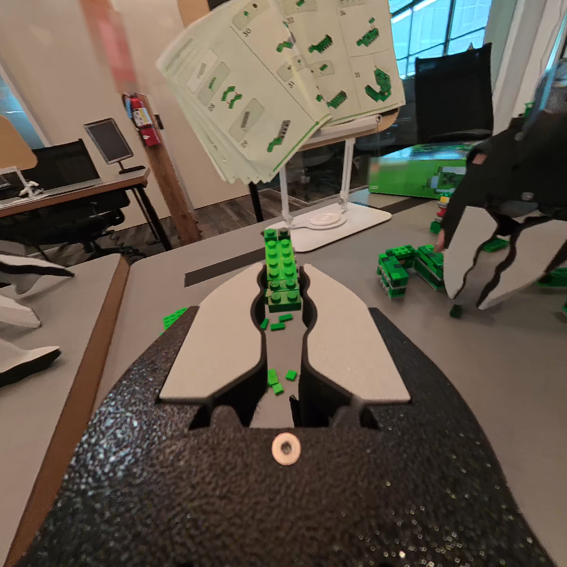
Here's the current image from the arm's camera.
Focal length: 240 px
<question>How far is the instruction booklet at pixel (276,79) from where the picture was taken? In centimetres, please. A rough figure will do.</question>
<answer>approx. 31 cm</answer>
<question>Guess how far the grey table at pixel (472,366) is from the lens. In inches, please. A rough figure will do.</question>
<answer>approx. 8 in</answer>
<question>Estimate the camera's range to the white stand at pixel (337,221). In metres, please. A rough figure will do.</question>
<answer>approx. 0.48 m</answer>
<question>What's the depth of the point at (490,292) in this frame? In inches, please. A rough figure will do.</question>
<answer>approx. 8 in</answer>
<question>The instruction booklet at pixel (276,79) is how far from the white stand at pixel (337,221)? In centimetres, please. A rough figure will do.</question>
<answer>approx. 25 cm</answer>
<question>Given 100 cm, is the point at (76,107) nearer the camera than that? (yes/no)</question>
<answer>no</answer>
